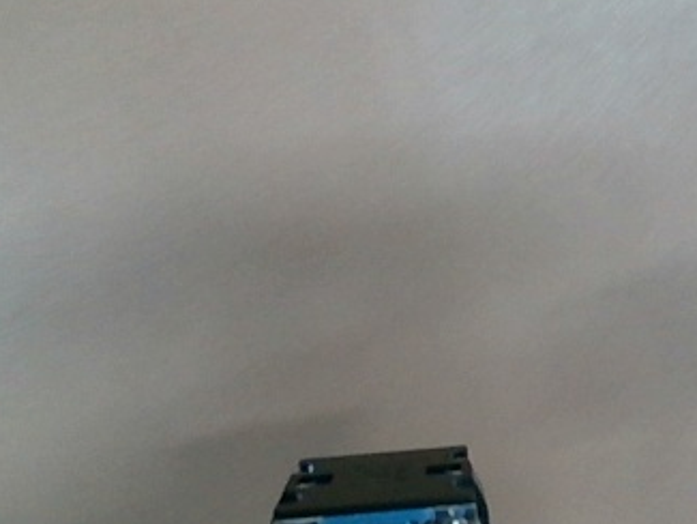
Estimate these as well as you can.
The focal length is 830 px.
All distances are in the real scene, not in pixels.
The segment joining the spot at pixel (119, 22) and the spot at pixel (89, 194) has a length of 5 centimeters.
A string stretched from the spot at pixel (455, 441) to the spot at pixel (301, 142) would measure 9 centimeters.
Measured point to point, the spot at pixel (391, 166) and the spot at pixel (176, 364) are 8 centimeters apart.
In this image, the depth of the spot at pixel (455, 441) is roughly 23 centimeters.
